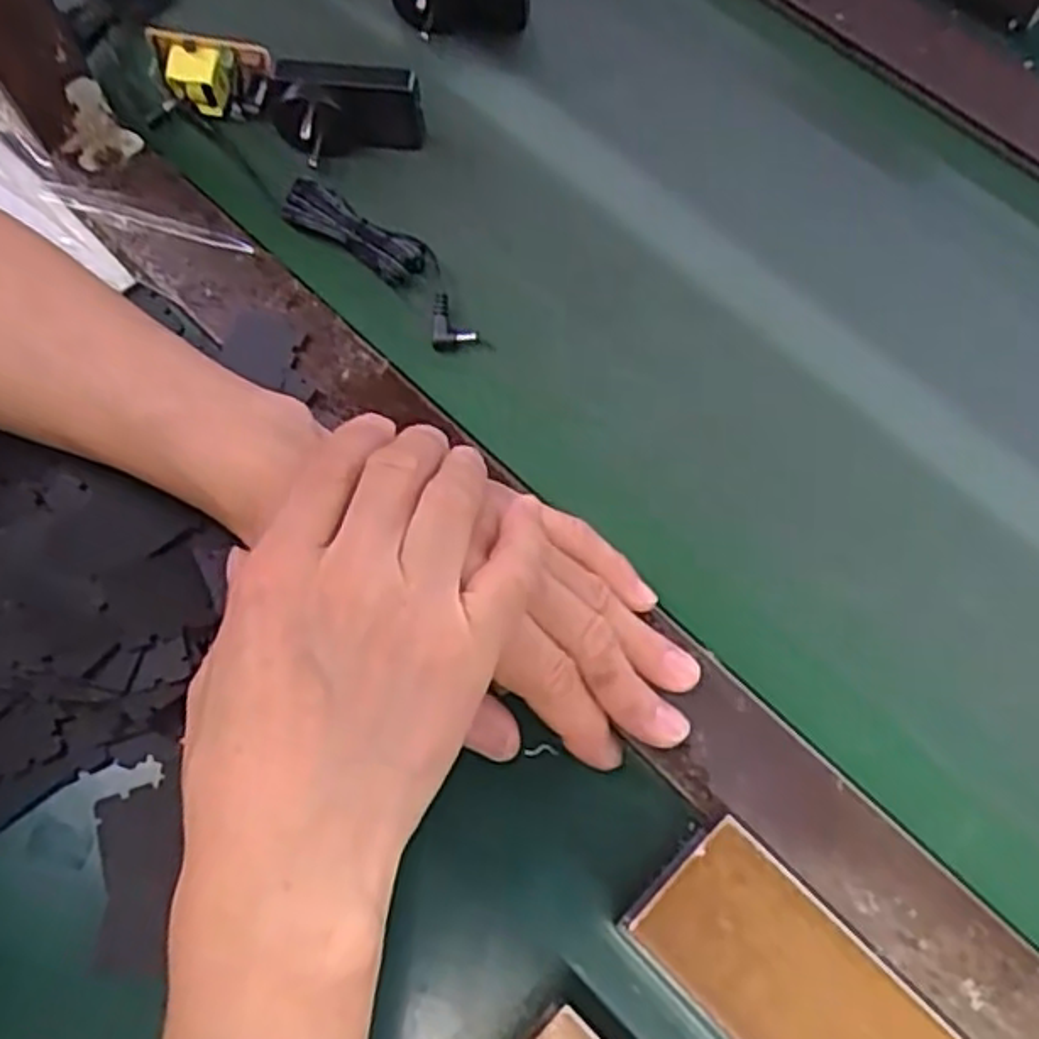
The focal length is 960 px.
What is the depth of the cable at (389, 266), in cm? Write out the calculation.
Edges: (294, 180), (481, 340)
Real size: about 11.6 cm
Apparent size = sqrt((481 - 294)^2 + (340 - 180)^2) = 246 px
Depth = focal length * real size / apparent size = 960 * 11.6 / 246 = 45.3 cm
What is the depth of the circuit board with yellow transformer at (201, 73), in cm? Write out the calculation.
Edges: (147, 40), (272, 60)
Real size: about 6.3 cm
Apparent size = sqrt((272 - 147)^2 + (60 - 40)^2) = 127 px
Depth = focal length * real size / apparent size = 960 * 6.3 / 127 = 47.6 cm
